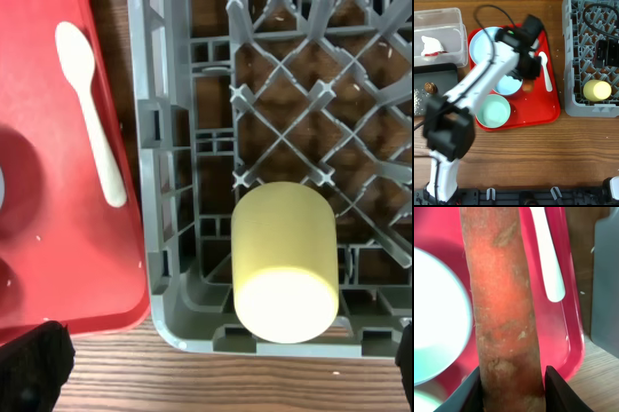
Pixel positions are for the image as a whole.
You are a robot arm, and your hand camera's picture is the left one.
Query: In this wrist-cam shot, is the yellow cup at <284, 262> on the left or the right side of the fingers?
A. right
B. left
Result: A
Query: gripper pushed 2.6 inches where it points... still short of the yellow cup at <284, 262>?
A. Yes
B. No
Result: A
